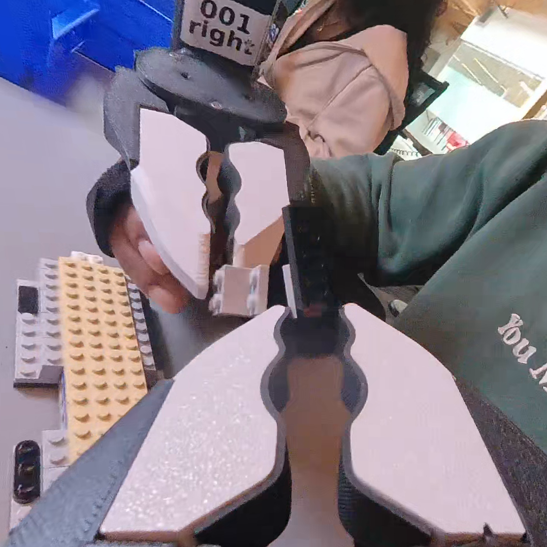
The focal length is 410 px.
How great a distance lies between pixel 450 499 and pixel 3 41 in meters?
0.459

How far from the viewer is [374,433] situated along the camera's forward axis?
0.075 m

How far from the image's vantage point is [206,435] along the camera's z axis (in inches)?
3.06

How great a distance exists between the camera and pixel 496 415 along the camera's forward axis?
3.03 inches

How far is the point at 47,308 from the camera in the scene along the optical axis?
0.678ft

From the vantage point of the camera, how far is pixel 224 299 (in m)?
0.136

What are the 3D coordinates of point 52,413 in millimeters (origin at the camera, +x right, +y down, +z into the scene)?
(-95, 64, 183)

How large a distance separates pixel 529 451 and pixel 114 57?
0.716 metres

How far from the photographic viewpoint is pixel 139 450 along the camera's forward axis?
0.075 metres

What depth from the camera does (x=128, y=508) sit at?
0.209ft

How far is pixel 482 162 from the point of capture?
0.349 metres

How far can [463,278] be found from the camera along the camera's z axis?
291 millimetres

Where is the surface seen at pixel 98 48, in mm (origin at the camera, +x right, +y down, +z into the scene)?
(-228, -291, 645)

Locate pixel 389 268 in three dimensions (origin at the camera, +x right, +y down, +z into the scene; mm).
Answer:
(127, 0, 432)

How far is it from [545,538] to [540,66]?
6.070 meters
